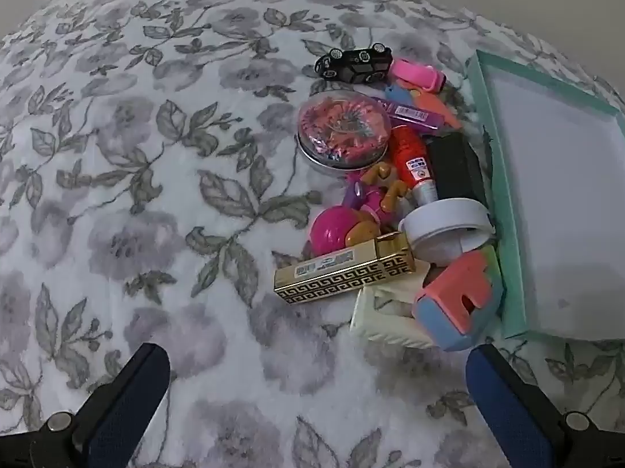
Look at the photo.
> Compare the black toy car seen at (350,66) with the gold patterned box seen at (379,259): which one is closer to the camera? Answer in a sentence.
Between the black toy car seen at (350,66) and the gold patterned box seen at (379,259), the lens is nearest to the gold patterned box.
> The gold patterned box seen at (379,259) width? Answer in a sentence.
The gold patterned box seen at (379,259) is approximately 0.9 in in width.
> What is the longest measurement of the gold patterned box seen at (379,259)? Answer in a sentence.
Physically, the gold patterned box seen at (379,259) is about 3.1 in in length.
